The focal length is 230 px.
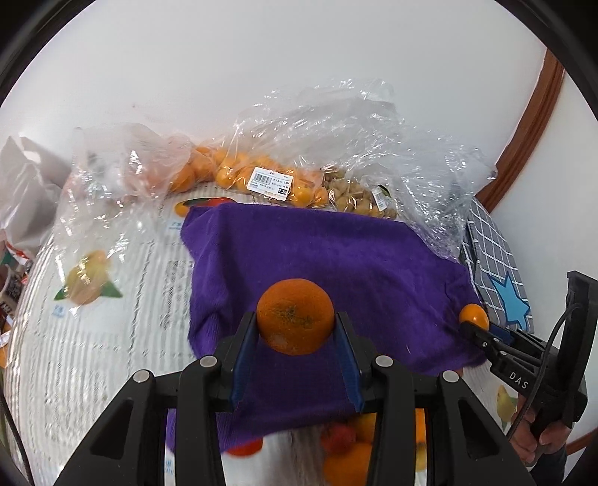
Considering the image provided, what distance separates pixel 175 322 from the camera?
170mm

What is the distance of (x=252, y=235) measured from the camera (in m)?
0.238

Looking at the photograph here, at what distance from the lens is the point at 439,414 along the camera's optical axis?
0.052 metres

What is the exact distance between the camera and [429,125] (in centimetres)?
36.0

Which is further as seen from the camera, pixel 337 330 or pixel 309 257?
pixel 309 257

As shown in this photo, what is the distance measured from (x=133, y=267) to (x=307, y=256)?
188mm

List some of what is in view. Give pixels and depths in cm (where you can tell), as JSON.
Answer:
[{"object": "fruit-printed table cover", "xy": [93, 337]}, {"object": "kumquat", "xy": [474, 316], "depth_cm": 18.0}, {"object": "purple cloth", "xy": [336, 258], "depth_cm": 26.7}, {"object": "round orange tangerine", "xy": [295, 316], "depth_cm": 10.4}]

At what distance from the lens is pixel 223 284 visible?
169 mm

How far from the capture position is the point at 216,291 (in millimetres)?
160

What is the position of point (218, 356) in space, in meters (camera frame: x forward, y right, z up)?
(0.080, -0.030, -0.038)

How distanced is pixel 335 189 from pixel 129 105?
0.376 meters

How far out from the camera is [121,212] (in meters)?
0.187

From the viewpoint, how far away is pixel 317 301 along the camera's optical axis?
0.110 meters

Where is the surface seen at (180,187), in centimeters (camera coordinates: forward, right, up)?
(27.0, -15.5, 9.7)

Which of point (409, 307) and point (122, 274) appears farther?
point (409, 307)

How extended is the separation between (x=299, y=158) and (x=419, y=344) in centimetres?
29.8

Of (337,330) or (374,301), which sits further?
(374,301)

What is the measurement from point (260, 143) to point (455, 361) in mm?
390
